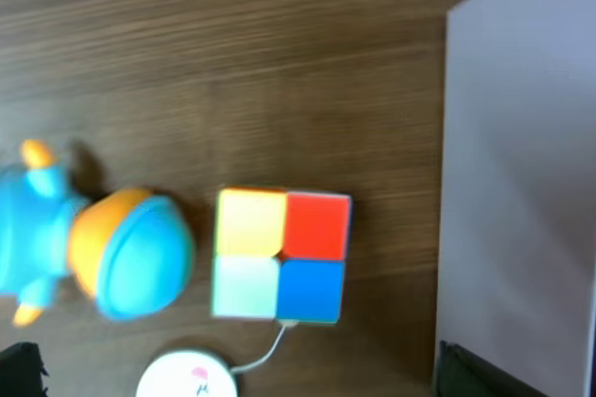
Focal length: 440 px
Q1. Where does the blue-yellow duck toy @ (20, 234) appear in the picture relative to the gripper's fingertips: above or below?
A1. above

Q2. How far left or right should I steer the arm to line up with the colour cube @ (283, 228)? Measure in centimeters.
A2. 1.7 cm right

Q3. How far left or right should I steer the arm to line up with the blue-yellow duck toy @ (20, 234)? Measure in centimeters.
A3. 8.5 cm left

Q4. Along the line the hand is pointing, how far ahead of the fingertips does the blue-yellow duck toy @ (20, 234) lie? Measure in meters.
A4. approx. 0.076 m

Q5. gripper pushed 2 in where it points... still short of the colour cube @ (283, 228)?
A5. yes

